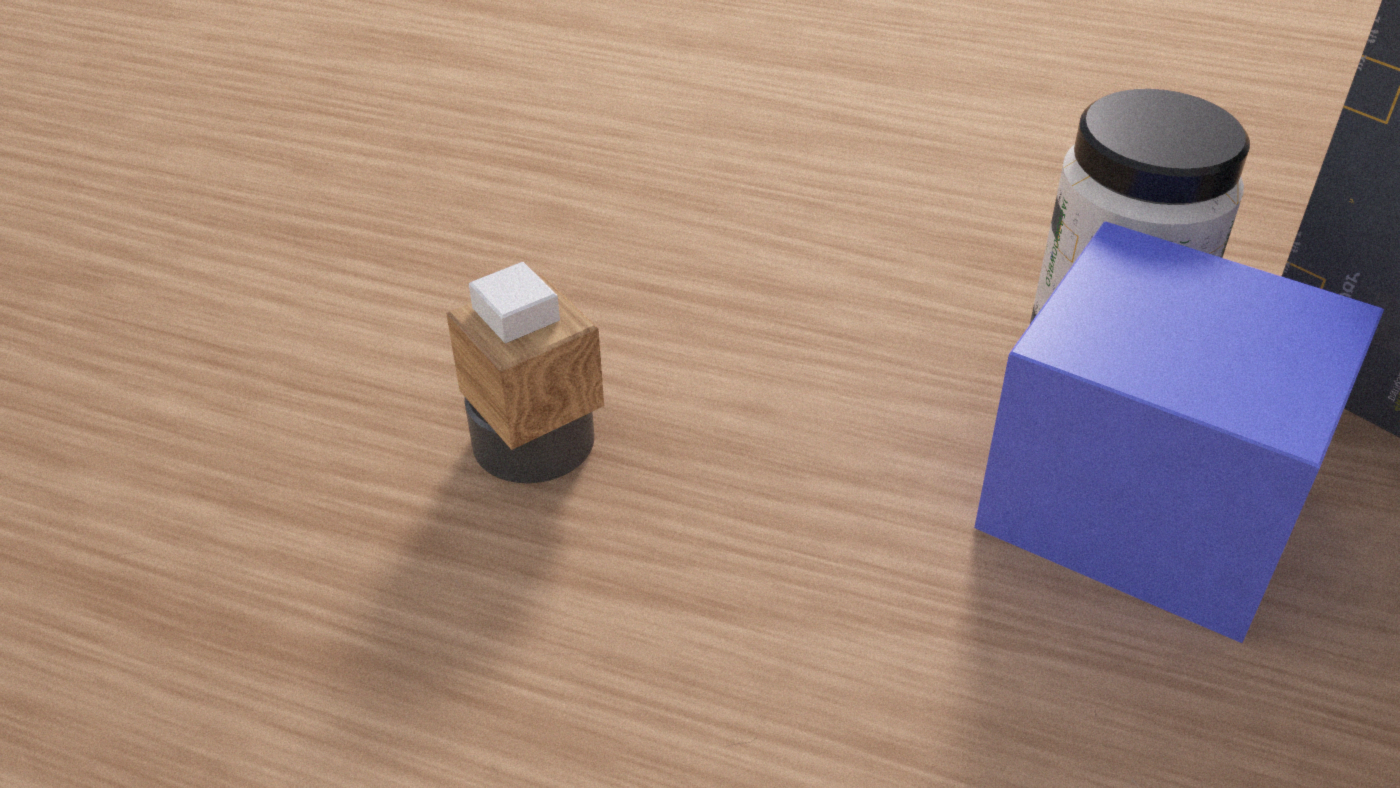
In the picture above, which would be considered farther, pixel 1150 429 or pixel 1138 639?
pixel 1138 639

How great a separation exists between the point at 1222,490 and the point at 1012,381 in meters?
0.070

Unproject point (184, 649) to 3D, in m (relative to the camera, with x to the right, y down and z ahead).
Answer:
(-0.169, 0.084, 0.427)

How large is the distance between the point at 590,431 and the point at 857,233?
7.17 inches

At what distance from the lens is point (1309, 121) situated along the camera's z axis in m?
0.672

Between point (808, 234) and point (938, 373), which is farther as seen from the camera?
point (808, 234)

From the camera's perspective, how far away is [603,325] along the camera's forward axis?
551 mm

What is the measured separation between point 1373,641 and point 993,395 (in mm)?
159

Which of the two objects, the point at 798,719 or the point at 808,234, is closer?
the point at 798,719

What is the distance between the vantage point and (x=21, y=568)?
1.488 feet

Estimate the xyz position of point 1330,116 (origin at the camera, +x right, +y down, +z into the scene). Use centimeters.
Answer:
(32.6, -14.4, 67.5)

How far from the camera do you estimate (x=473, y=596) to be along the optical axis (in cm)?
44.3

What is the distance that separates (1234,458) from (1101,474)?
44 mm

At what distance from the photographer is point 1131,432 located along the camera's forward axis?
401 millimetres

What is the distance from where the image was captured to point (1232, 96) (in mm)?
691

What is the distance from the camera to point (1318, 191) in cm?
47.5

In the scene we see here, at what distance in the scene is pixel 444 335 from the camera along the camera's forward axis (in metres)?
0.547
